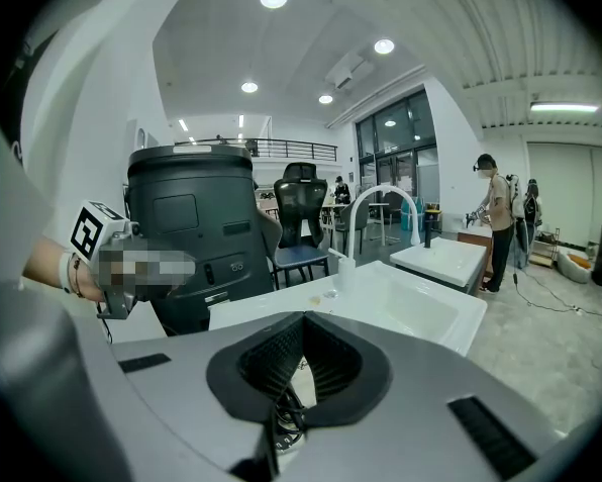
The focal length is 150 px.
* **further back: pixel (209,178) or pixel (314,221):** pixel (314,221)
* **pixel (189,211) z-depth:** 0.48 meters
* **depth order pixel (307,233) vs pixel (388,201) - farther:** pixel (388,201)
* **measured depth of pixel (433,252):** 0.74 meters
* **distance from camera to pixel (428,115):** 2.83 meters
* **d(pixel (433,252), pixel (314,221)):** 1.03 meters
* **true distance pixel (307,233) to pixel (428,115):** 5.35 meters
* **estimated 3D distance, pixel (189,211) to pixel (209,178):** 0.14 meters
